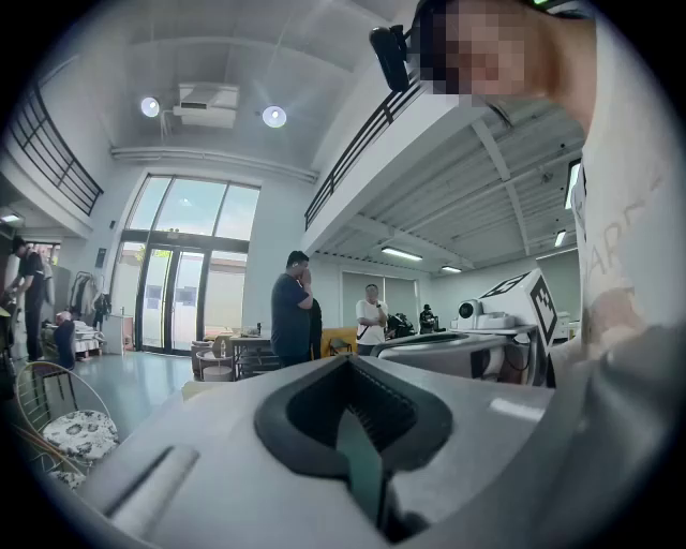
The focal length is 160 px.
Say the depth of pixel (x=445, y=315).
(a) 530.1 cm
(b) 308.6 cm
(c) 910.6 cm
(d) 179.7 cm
(a) 530.1 cm

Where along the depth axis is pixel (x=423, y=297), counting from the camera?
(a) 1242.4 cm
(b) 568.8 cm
(b) 568.8 cm

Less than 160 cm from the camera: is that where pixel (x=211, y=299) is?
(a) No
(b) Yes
(a) No

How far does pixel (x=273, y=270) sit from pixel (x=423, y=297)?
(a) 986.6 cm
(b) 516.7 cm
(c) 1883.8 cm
(b) 516.7 cm

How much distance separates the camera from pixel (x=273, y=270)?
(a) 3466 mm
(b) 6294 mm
(a) 3466 mm

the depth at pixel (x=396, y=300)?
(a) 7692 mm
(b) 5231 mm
(b) 5231 mm

